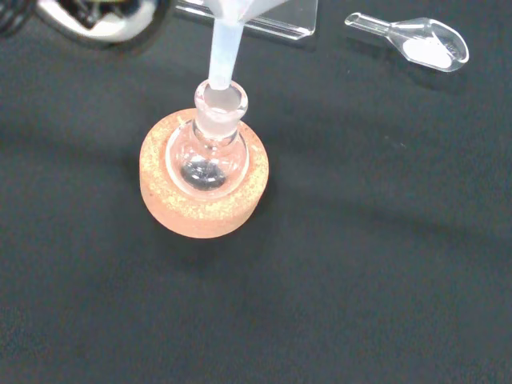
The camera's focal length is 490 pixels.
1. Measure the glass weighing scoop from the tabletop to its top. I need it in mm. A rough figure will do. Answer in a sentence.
I'd say 19 mm.
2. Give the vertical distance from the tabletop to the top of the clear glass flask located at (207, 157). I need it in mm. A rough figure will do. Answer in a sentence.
It reaches 91 mm.
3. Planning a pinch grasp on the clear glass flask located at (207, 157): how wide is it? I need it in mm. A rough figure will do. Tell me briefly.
Just about 44 mm.
